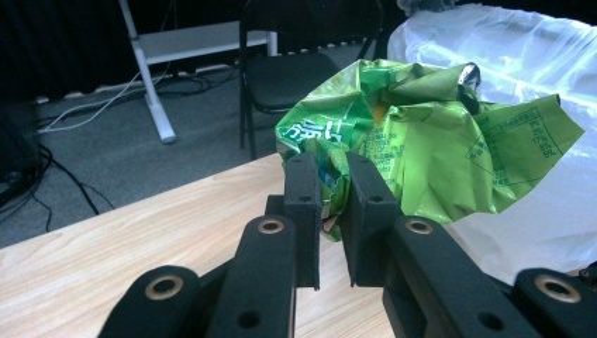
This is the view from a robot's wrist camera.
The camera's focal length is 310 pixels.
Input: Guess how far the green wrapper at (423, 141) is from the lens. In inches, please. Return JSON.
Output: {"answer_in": 5.0}
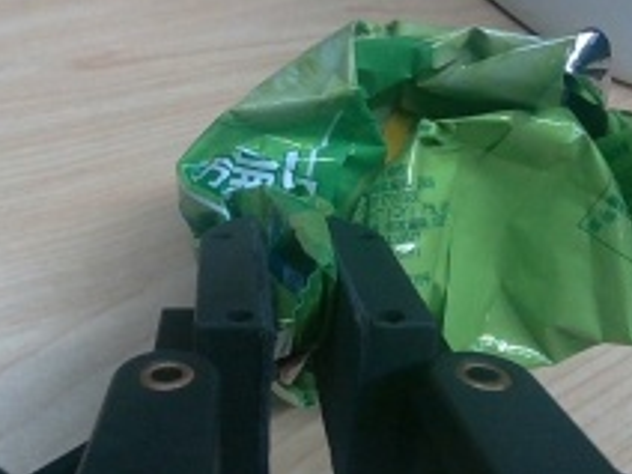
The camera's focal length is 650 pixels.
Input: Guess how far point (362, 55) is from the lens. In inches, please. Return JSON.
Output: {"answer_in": 5.6}
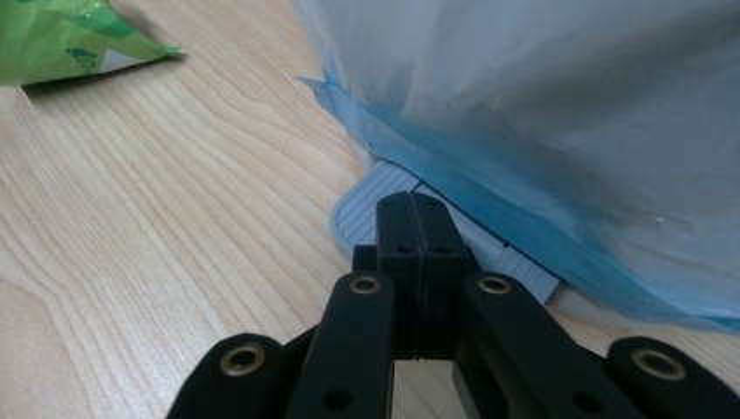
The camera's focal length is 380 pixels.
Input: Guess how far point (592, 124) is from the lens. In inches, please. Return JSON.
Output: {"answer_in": 2.4}
